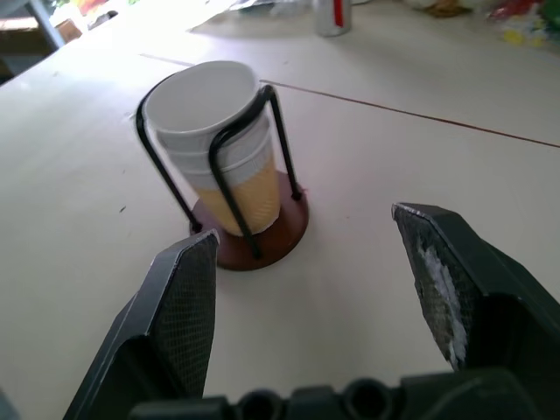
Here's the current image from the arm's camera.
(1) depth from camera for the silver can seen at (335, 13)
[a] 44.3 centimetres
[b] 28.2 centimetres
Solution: a
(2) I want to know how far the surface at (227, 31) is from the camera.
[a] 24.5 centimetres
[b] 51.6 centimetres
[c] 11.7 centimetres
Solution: b
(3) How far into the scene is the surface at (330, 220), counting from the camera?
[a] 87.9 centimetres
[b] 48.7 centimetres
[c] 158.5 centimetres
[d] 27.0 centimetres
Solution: d
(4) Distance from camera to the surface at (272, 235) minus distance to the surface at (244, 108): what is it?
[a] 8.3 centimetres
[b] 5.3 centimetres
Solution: a
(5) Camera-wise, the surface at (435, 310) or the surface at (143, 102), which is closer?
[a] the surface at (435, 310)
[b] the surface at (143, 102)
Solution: a
